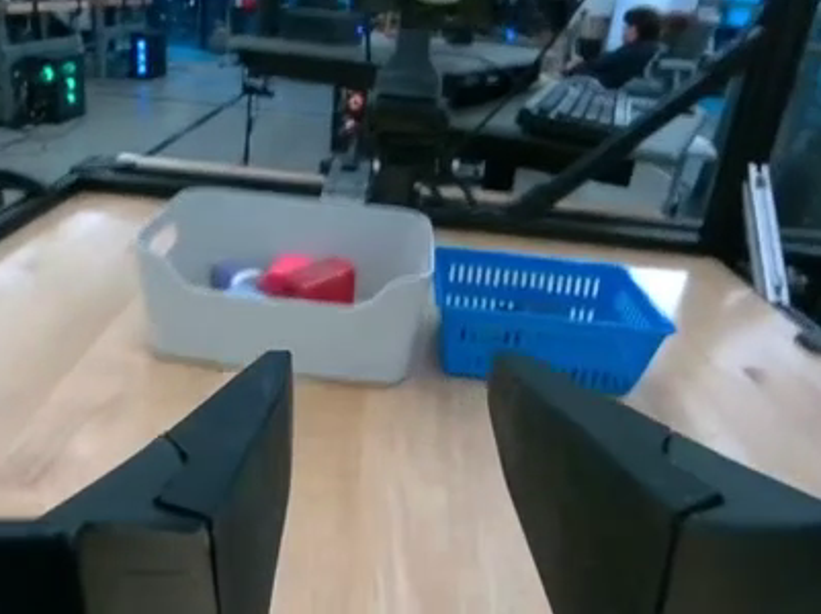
- left or right of the jaws: the red block at x=324, y=281
A: right
B: left
- B
- left or right of the jaws: the blue tray at x=564, y=324
A: right
B: left
- A
- Does the TCP fall short of the blue tray at x=564, y=324 after 600 mm along its heading?
A: Yes
B: No
- B
- Along the gripper's pointing direction, would the red block at x=324, y=281 lie beyond a 200 mm advance?
A: Yes
B: No
- A
